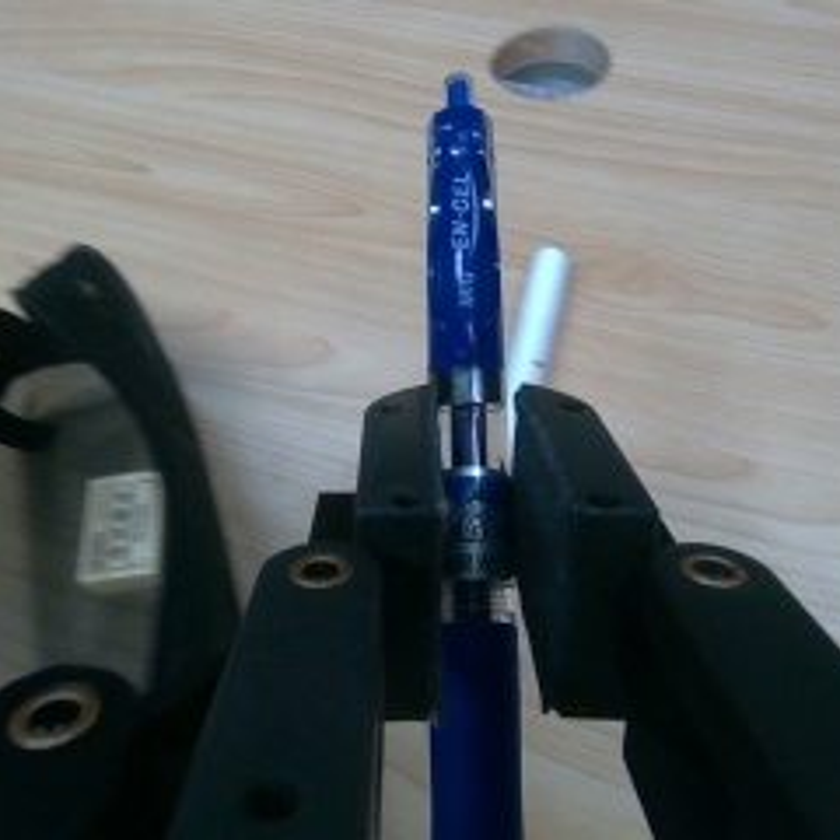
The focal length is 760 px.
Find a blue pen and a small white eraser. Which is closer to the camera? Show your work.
Blue pen: at (474, 733), depth ≈ 8.9 cm
Small white eraser: at (117, 568), depth ≈ 21.2 cm
Depths: 8.9 < 21.2
Closer: blue pen
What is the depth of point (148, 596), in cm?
21.8
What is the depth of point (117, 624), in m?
0.215
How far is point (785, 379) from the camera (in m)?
0.229
